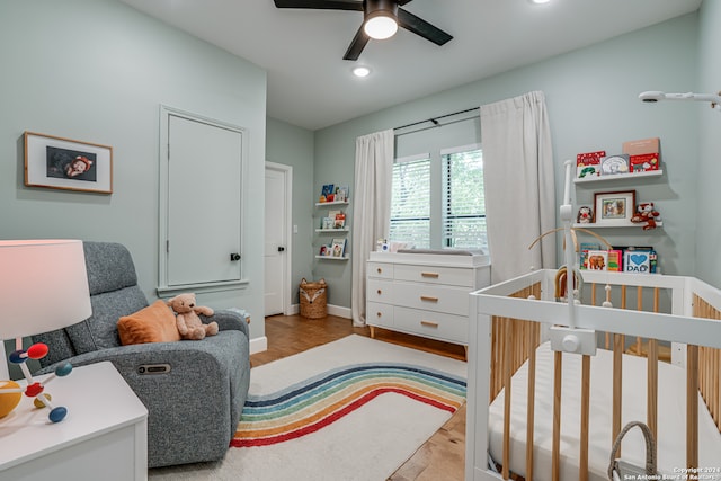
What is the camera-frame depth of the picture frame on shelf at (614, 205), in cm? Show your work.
Opposite edges: (593, 207), (635, 207)
Real size parallel to the image plane ≈ 31.2 cm
Apparent size = 635 - 593 = 42 px
Focal length ≈ 330 px
Depth = focal length * real size / apparent size = 330 * 31.2 / 42 = 245.1 cm
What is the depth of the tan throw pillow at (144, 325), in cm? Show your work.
Opposite edges: (116, 323), (176, 323)
Real size parallel to the image plane ≈ 28.7 cm
Apparent size = 176 - 116 = 60 px
Depth = focal length * real size / apparent size = 330 * 28.7 / 60 = 157.8 cm
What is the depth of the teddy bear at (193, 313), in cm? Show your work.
Opposite edges: (185, 293), (202, 339)
Real size parallel to the image plane ≈ 28.1 cm
Apparent size = sqrt((202 - 185)^2 + (339 - 293)^2) = 49 px
Depth = focal length * real size / apparent size = 330 * 28.1 / 49 = 189.2 cm
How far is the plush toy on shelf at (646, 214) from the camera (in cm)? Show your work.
Opposite edges: (630, 220), (661, 220)
Real size parallel to the image plane ≈ 21.3 cm
Apparent size = 661 - 630 = 31 px
Depth = focal length * real size / apparent size = 330 * 21.3 / 31 = 226.7 cm
